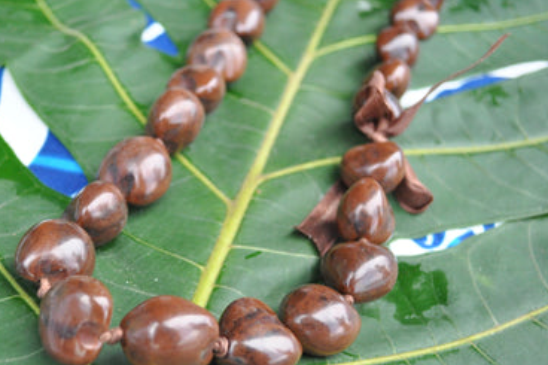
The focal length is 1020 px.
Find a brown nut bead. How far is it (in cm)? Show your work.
Pixel: (169, 335)
Edges: (122, 335), (216, 337)
Size in the image = √((216 − 122)² + (337 − 335)²) = 94 px
True size ≈ 2.7 cm
Distance from the camera = focal length × true size / size in the image = 1020 × 2.7 / 94 = 29.3 cm
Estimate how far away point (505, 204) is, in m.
0.366
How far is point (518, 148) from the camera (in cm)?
37.9
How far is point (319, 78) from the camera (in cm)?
39.4
